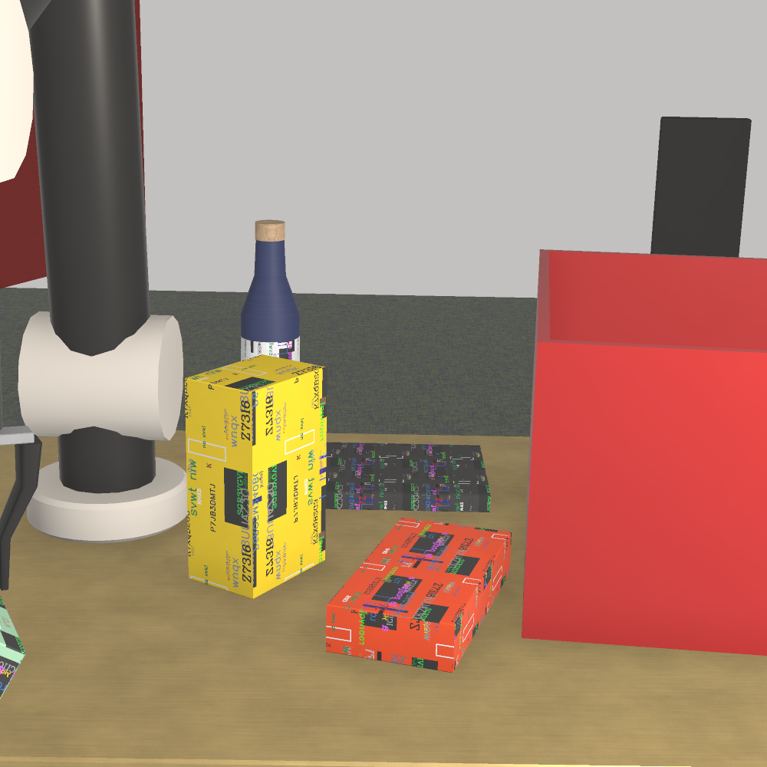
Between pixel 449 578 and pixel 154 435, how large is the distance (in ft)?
0.985

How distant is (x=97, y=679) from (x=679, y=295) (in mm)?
658

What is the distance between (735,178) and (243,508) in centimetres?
291.6

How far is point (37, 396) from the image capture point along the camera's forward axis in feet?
3.565

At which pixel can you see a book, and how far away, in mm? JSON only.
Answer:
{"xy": [406, 477], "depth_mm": 1229}

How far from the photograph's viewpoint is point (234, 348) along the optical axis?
477.6 centimetres

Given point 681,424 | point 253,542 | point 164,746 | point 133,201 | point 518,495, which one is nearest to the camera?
point 164,746

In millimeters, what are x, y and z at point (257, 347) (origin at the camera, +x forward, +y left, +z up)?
(1318, 126, 36)

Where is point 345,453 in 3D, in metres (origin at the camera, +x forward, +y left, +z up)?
(1.292, 0.037, -0.069)

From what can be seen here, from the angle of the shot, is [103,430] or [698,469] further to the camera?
[103,430]

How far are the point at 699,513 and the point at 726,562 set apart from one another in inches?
1.62

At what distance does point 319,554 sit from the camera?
1070 mm

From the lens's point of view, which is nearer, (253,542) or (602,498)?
(602,498)

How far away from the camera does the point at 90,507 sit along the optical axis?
3.587ft

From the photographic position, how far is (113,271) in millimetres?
1064

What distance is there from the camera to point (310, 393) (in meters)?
1.022

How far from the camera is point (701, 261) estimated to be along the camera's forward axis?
123.3 cm

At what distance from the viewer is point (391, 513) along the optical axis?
1185mm
